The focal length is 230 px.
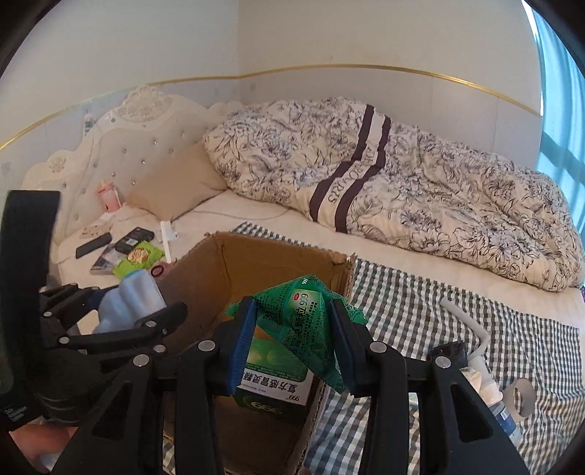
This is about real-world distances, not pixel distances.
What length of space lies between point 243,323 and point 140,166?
1190 millimetres

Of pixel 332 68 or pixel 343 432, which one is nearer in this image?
pixel 343 432

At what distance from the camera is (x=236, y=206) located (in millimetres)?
766

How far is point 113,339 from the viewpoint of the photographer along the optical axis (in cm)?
8.9

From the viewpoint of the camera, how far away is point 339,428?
0.723 feet

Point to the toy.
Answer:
(127, 303)

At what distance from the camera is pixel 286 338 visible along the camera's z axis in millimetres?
111

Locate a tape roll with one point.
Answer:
(519, 398)

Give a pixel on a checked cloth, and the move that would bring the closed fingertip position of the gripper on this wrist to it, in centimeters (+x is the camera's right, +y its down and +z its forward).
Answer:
(420, 303), offset (24.7, 7.5, 24.7)

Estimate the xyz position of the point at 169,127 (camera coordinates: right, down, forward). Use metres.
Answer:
(-0.676, -0.655, 0.991)

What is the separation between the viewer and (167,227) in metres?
0.595

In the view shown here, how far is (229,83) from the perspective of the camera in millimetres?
1298

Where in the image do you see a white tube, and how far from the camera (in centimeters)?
(471, 321), 31.6 centimeters

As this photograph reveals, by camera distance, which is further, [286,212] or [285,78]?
[285,78]

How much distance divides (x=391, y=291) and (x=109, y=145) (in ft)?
4.115

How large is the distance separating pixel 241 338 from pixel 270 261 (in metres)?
0.252

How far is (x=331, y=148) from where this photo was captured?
0.800 metres

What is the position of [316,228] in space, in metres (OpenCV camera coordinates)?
(0.070, -0.048, 0.638)

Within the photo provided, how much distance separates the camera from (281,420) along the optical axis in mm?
230

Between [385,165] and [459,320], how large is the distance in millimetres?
615

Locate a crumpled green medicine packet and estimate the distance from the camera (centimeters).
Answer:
(307, 321), 10.7 centimeters

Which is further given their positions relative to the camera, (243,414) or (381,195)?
(381,195)
